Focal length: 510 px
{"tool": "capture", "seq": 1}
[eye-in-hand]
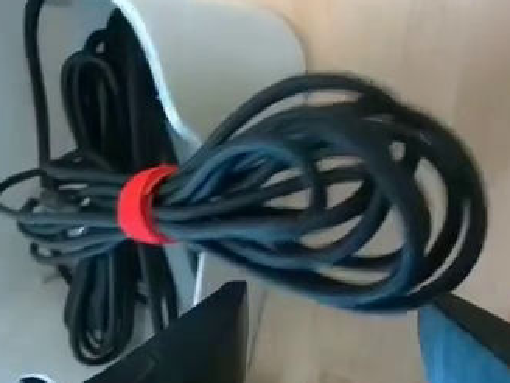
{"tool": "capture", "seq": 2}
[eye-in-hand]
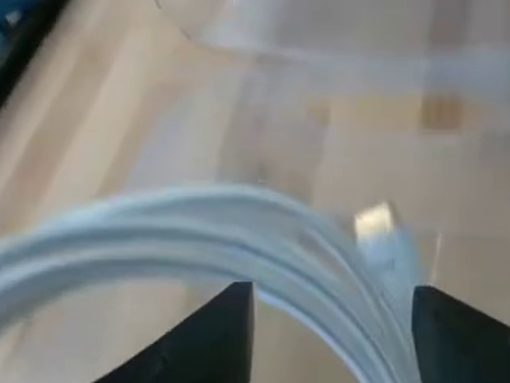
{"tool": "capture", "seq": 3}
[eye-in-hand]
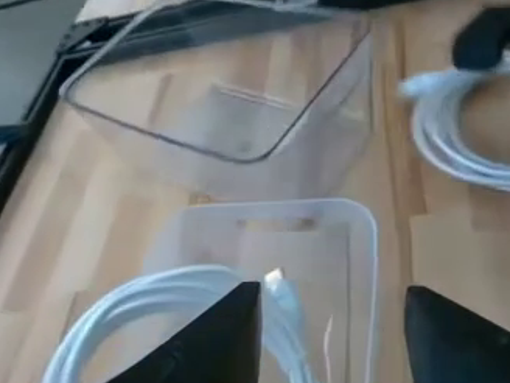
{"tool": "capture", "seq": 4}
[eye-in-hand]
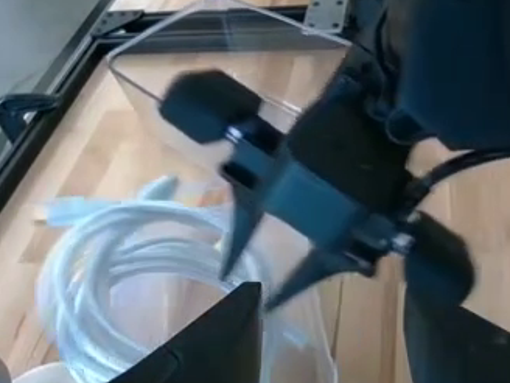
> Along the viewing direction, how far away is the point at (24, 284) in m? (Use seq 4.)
Approximately 0.466 meters.
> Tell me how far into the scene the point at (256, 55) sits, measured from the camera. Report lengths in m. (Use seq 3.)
Estimated at 0.581 meters.
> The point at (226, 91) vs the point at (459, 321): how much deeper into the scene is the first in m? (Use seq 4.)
It's 0.176 meters deeper.
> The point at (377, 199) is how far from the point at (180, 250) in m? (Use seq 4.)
Approximately 0.184 meters.
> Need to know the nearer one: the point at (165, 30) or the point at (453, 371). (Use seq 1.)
That would be the point at (453, 371).
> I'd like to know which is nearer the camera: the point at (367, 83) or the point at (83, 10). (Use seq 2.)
That's the point at (367, 83).
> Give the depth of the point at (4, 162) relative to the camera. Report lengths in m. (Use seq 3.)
The depth is 0.567 meters.
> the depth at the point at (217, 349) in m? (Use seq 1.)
I'd estimate 0.078 meters.
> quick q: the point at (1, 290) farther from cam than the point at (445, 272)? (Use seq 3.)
yes
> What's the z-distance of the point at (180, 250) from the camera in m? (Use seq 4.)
Its depth is about 0.346 meters.
